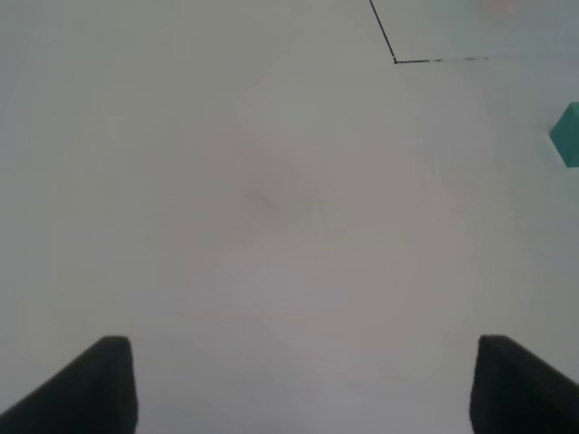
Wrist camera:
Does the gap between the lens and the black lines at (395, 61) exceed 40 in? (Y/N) N.
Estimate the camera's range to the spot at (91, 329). Approximately 0.350 m.
